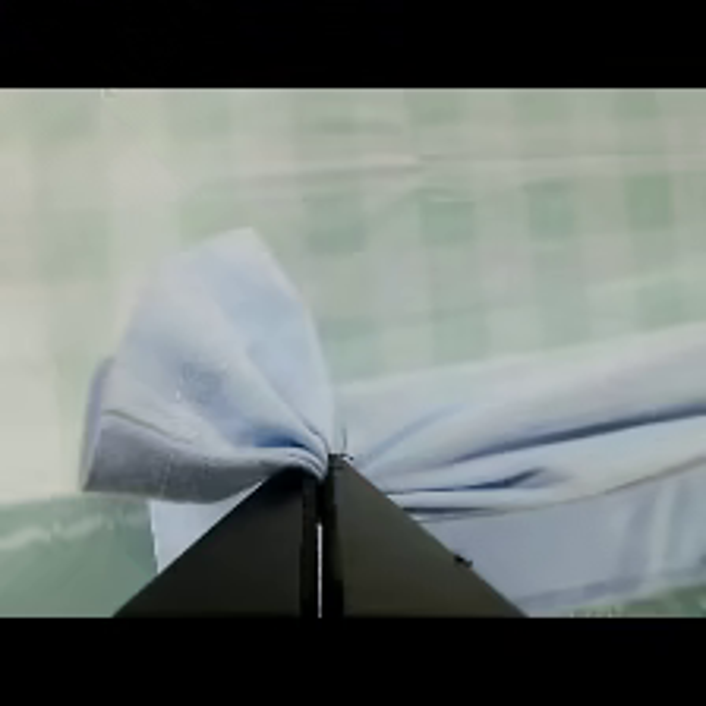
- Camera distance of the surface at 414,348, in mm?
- roughly 476 mm
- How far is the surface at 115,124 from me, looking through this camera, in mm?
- roughly 434 mm
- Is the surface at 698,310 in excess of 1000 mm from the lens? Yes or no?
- no
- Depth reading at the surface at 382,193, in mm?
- roughly 474 mm
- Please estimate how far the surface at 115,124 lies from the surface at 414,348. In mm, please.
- roughly 222 mm
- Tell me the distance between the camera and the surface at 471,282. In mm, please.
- roughly 486 mm
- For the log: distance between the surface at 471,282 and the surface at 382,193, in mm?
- roughly 80 mm
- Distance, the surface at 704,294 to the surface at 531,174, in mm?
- roughly 153 mm
